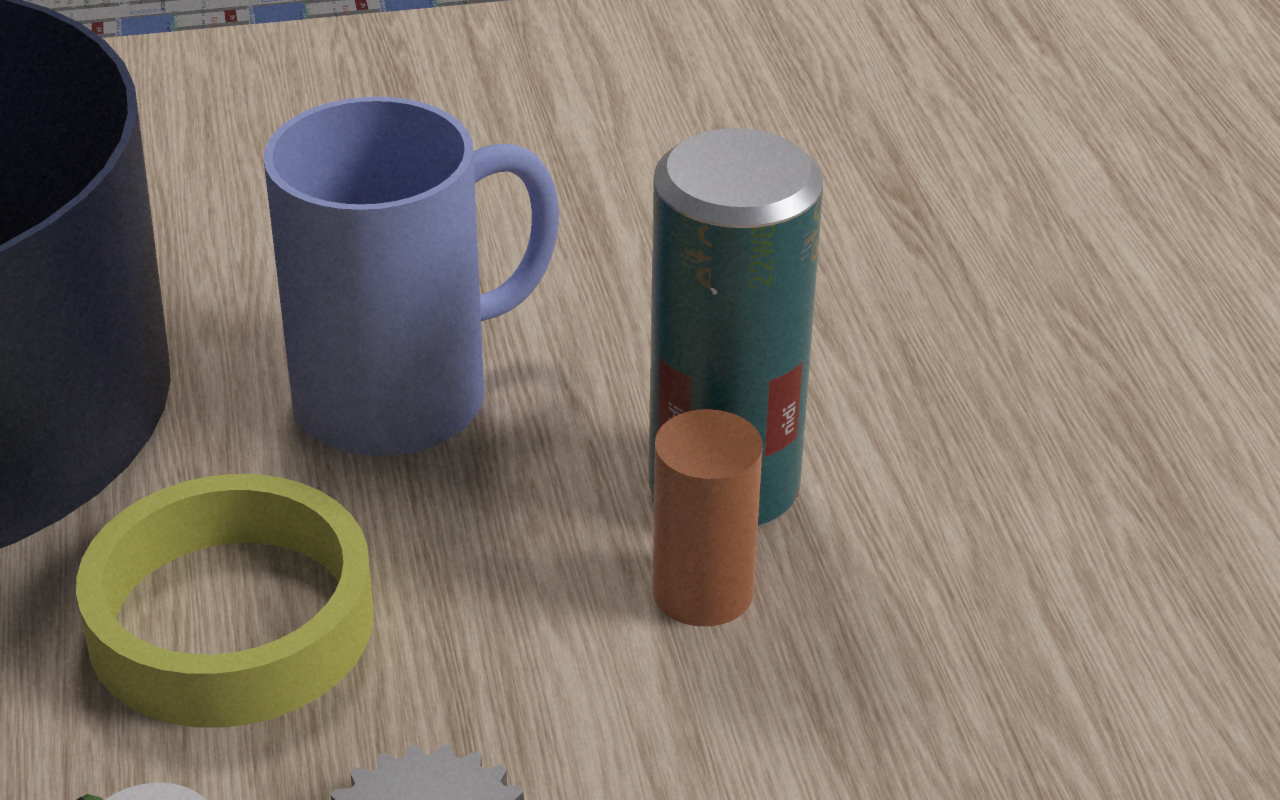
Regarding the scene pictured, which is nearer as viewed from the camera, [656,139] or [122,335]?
[122,335]

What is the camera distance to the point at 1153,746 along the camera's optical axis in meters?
0.668

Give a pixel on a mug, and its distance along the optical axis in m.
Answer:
[390, 268], 0.721 m

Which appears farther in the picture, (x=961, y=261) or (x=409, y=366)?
(x=961, y=261)

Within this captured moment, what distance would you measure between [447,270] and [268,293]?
5.39 inches

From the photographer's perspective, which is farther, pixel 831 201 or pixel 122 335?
pixel 831 201

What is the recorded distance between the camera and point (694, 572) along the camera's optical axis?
69.2 centimetres

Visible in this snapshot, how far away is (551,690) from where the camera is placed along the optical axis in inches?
26.92

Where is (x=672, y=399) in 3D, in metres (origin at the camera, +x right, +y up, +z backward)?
(0.011, 0.000, -0.710)

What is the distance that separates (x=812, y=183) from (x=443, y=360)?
0.520ft

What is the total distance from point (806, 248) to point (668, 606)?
127 mm

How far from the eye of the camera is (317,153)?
0.761m

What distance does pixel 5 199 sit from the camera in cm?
84.9

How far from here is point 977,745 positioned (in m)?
0.668

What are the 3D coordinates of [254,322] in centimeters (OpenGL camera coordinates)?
(-14.8, 3.0, -83.2)

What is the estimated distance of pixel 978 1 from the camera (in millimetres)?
1035

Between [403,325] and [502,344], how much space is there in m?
0.090

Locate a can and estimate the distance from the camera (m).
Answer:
(736, 293), 0.673 m

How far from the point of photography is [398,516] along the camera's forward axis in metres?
0.746
